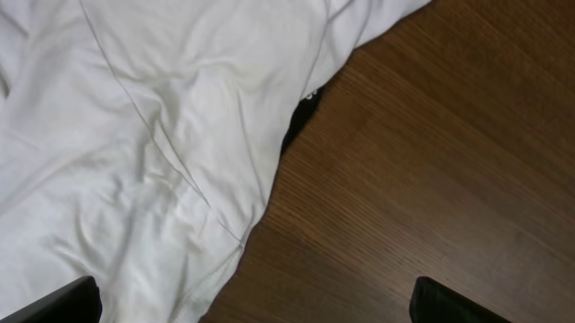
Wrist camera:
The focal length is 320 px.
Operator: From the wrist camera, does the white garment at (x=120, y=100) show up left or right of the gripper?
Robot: Left.
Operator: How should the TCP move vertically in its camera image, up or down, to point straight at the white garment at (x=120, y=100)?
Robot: Up.
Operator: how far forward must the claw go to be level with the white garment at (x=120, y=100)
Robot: 9.5 centimetres.
